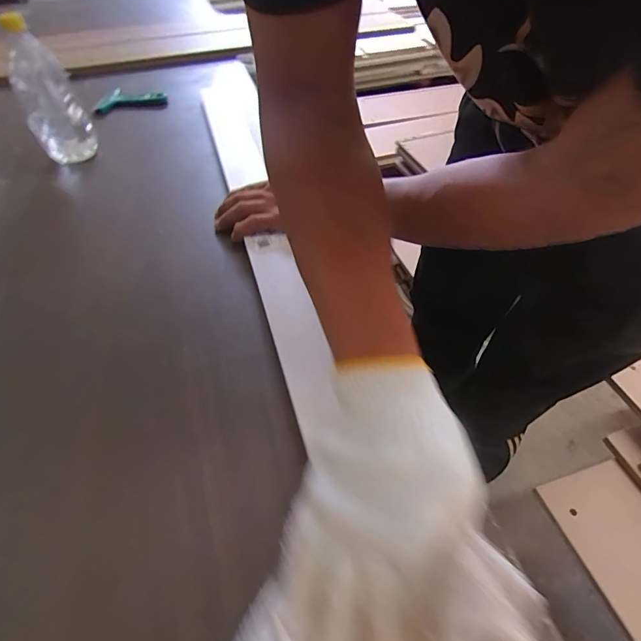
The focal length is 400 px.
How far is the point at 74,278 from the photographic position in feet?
1.53

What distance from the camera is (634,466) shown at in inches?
26.11

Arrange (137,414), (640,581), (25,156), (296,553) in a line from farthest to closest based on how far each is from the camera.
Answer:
(25,156)
(640,581)
(137,414)
(296,553)

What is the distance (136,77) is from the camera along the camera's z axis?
0.87m

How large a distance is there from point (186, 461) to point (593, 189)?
33.8 cm

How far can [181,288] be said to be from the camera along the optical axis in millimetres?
445

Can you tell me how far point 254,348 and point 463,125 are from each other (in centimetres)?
49.0

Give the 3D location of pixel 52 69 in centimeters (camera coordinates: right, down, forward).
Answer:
(-40.9, -38.3, 60.4)

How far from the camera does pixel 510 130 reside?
1.662 ft

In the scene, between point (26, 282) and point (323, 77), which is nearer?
point (323, 77)

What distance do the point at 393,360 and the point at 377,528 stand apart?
98 millimetres

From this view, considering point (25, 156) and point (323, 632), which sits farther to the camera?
point (25, 156)

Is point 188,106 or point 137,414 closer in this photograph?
point 137,414

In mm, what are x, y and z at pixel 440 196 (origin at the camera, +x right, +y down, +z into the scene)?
(106, -111, 355)

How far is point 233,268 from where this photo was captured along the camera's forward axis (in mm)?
469

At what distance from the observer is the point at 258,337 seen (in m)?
0.39

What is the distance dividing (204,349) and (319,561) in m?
0.22

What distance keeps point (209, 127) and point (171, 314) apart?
46.1cm

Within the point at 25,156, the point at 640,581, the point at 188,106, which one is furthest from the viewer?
the point at 188,106

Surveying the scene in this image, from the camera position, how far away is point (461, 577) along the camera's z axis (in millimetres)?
198

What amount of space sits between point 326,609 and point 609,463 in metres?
0.68

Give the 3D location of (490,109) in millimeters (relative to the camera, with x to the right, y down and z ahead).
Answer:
(133, -164, 312)

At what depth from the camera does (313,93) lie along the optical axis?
0.30 m
